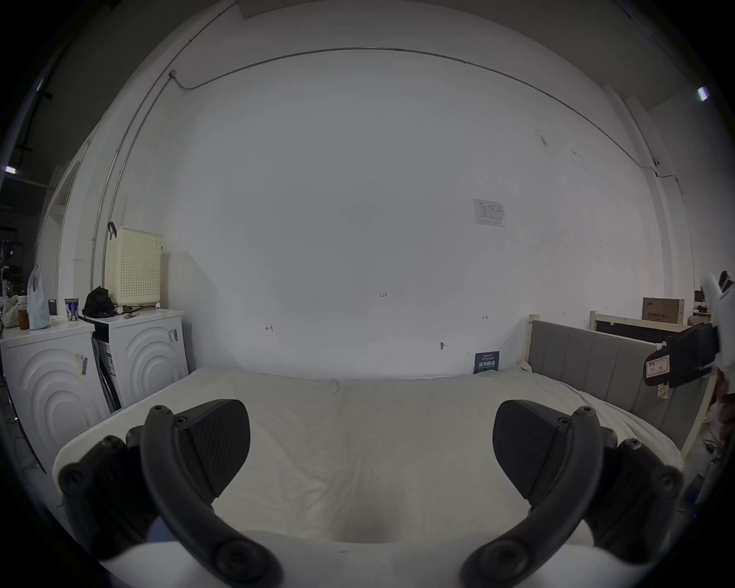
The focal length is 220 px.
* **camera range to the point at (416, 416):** 737 mm
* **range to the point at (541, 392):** 730 mm
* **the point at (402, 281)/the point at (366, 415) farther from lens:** the point at (402, 281)
